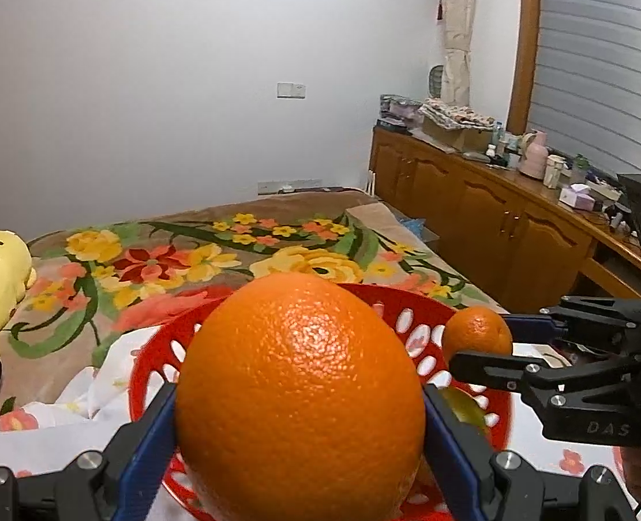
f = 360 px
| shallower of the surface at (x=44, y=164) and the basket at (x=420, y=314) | basket at (x=420, y=314) |
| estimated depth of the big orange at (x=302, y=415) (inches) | 3.0 |
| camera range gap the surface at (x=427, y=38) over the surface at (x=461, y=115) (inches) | 17.3 |
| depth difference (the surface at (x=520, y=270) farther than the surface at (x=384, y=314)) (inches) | 42.8 |
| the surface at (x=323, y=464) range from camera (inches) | 2.8 |
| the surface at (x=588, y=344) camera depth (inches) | 6.7 |
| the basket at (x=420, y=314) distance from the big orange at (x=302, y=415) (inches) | 9.3 |
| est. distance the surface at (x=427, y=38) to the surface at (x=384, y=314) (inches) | 96.7 |
